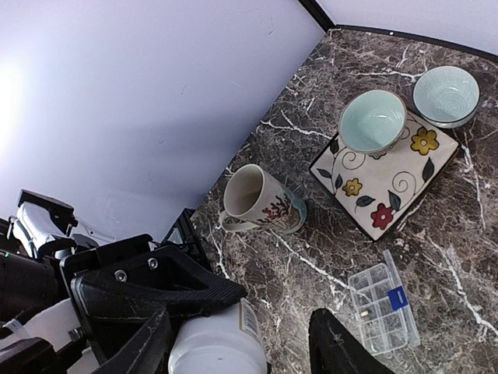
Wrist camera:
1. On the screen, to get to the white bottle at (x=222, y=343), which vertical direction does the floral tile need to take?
down
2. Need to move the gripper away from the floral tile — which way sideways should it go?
left
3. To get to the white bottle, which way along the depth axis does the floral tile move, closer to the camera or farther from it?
closer
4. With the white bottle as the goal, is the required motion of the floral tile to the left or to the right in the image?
left
